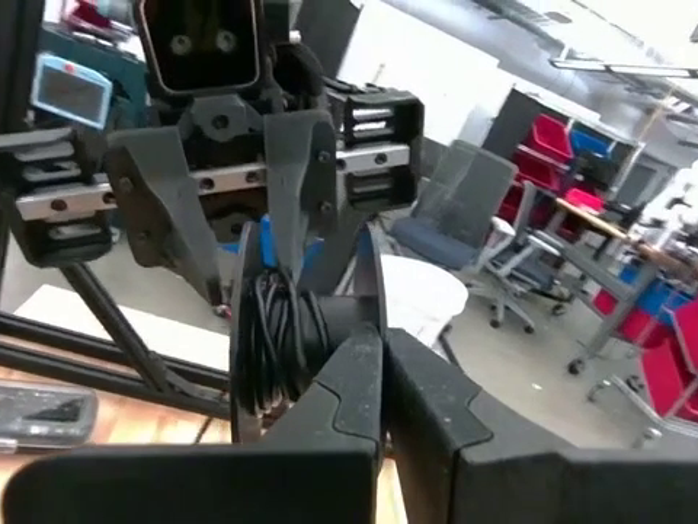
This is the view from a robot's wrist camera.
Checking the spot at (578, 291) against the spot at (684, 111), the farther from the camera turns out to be the spot at (684, 111).
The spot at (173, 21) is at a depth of 0.6 feet.
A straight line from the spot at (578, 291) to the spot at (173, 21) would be 13.3 feet long.
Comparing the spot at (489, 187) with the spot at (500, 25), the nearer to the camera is the spot at (489, 187).
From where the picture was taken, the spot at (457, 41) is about 15.4 feet away.
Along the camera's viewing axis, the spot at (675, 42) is 14.7 feet out.
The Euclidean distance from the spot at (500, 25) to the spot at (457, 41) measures 2.1 feet.
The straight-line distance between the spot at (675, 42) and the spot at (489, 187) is 10.3 feet.
